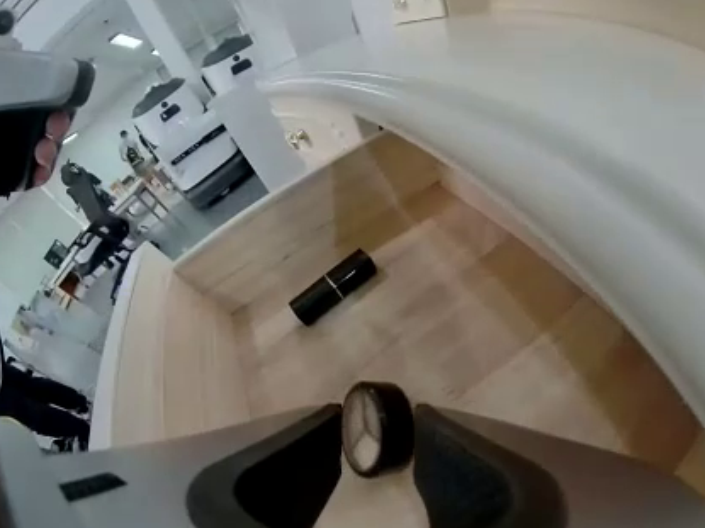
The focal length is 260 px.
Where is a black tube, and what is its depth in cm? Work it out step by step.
Location: (333, 286)
Opposite edges: (295, 317), (370, 259)
Apparent size = √((370 − 295)² + (317 − 259)²) = 95 px
Physical size ≈ 7.6 cm
Distance from the camera = focal length × physical size / apparent size = 260 × 7.6 / 95 = 20.8 cm
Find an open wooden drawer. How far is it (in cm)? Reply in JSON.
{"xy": [481, 301], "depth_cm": 17.3}
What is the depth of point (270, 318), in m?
0.221
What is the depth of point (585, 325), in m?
0.140
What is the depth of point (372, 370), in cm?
17.2
